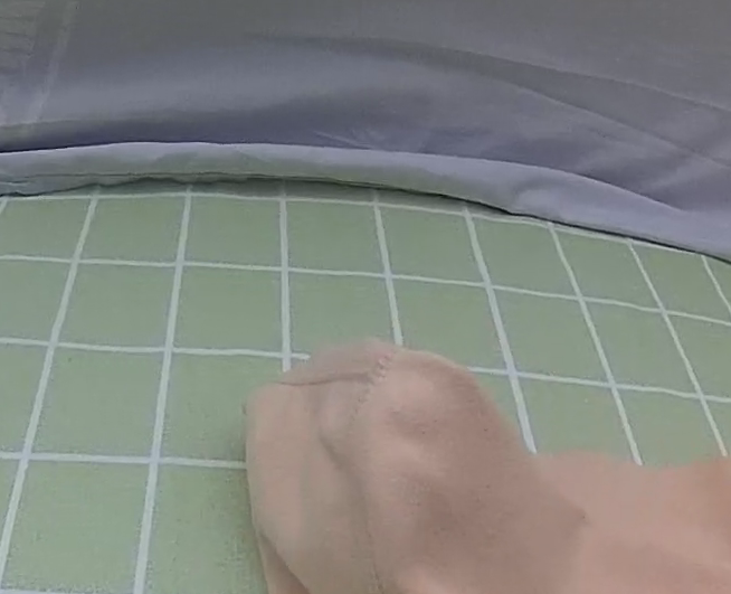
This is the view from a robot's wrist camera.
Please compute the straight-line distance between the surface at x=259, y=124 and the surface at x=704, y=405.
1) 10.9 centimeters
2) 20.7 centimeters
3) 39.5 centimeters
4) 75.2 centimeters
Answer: 2
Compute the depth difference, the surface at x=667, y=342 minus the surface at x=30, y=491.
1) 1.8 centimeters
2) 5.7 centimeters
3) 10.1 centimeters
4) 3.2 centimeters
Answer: 3
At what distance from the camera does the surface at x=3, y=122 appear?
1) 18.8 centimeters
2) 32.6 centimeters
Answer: 2
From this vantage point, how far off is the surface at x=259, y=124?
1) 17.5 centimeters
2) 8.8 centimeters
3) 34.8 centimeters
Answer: 3
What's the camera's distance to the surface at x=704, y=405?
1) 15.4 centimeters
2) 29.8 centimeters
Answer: 2
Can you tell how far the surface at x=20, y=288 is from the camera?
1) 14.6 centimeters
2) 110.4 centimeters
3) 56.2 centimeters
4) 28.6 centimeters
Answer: 4
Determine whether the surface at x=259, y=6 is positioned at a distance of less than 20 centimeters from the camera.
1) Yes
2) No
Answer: 2
